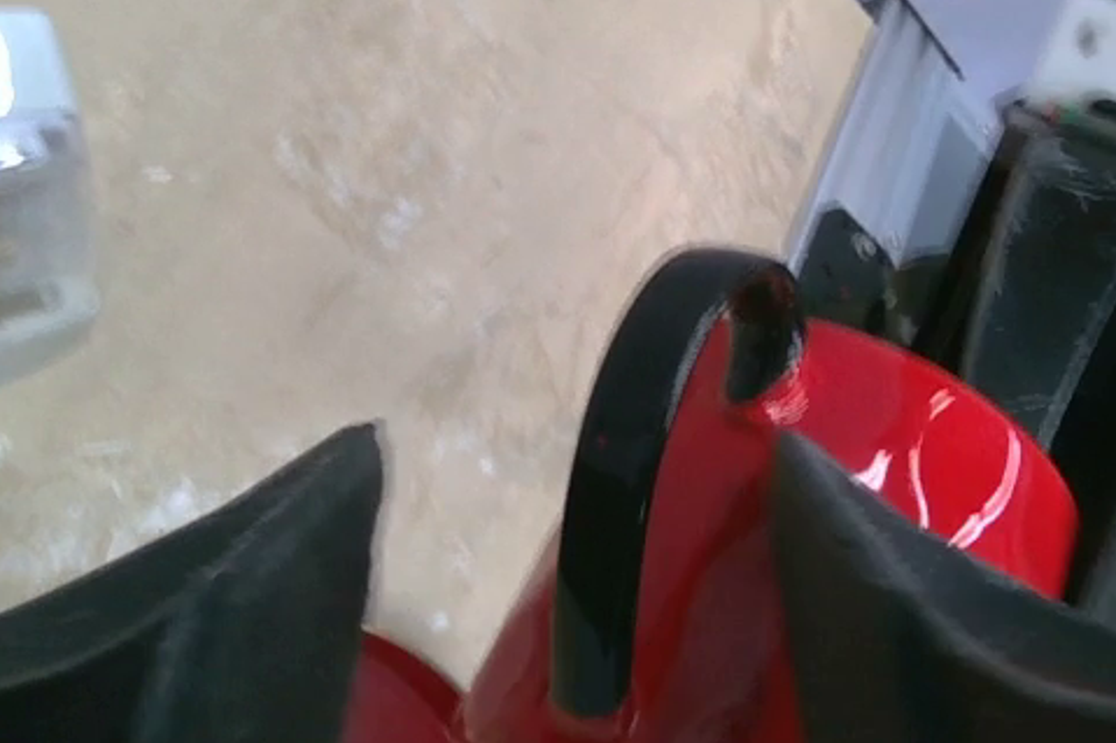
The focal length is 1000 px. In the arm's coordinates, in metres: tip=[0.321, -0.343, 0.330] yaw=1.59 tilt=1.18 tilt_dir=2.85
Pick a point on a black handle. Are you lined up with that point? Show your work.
Black handle: at (595, 574)
Spot straight below the gripper: (574, 445)
Gap right in the picture ≈ -0.003 m
Gap up in the picture ≈ -0.018 m
Picture right, in the arm's axes = (cos(yaw), sin(yaw)) = (cos(1.59), sin(1.59)) = (-0.019, 1.000)
Picture up, in the arm's axes = (-sin(yaw), cos(yaw)) = (-1.000, -0.019)
Move = gap right × picture right + gap up × picture up = -0.003 × (-0.019, 1.000) + (-0.018) × (-1.000, -0.019) = (0.018, -0.003) m
New position = tip + move = (0.321, -0.343) + (0.018, -0.003) = (0.339, -0.346) m
Length of the move = √(0.018² + (-0.003)²) = 0.018 m
Lined up (within 0.02 m)? 0.018 < 0.02, so yes
